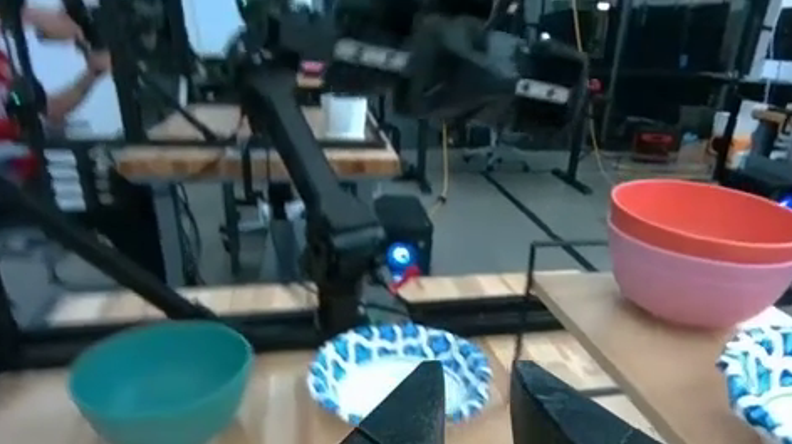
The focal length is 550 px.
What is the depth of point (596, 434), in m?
0.074
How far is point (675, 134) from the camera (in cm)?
485.5
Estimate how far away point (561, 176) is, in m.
5.106
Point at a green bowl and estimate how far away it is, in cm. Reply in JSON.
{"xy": [158, 381], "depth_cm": 54.8}
